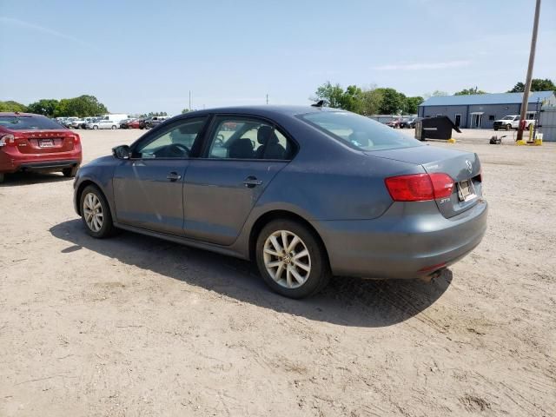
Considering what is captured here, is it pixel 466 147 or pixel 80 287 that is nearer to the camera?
pixel 80 287

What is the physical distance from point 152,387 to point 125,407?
0.68ft

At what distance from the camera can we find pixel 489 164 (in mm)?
13883

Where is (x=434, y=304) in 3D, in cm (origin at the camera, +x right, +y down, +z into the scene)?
(134, 82, 374)

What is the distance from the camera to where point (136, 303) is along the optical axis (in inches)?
148

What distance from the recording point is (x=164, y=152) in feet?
15.8

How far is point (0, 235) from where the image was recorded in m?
5.82

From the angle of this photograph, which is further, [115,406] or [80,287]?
[80,287]

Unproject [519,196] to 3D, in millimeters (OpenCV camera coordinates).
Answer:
(4541, -221, 8234)

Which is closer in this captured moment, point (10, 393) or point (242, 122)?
point (10, 393)

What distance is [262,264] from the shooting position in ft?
12.8

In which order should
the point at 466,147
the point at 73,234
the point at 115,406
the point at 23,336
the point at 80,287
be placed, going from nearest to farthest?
the point at 115,406 → the point at 23,336 → the point at 80,287 → the point at 73,234 → the point at 466,147

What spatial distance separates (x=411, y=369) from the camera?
280cm

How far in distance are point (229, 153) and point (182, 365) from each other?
2.07m

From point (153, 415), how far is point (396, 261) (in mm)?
1922

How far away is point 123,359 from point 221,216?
5.28ft

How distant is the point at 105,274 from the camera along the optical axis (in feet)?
14.5

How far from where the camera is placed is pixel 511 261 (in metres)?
4.70

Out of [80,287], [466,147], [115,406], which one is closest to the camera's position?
[115,406]

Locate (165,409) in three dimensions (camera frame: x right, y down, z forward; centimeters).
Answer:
(-62, 112, 243)

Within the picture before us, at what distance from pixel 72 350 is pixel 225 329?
107 cm

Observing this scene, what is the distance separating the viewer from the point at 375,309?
11.9 feet

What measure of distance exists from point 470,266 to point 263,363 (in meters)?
2.76
